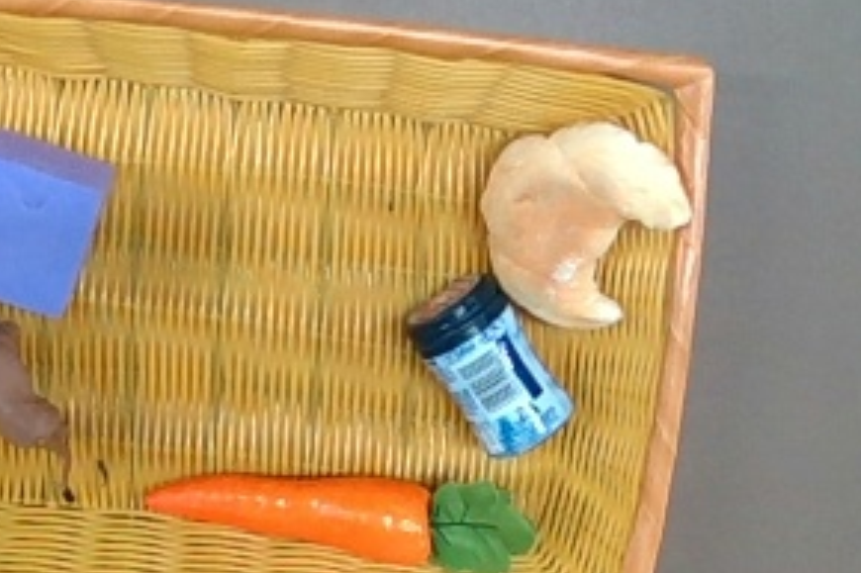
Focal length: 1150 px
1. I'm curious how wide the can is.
~0.041 metres
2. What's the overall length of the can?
~0.082 metres
